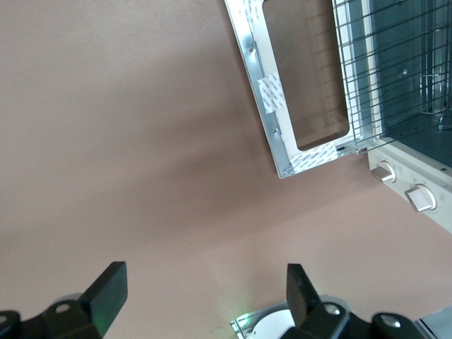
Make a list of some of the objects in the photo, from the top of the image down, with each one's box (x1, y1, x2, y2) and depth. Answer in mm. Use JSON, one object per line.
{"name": "black wire rack", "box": [333, 0, 452, 153], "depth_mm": 386}
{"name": "white toaster oven", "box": [225, 0, 452, 232], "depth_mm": 425}

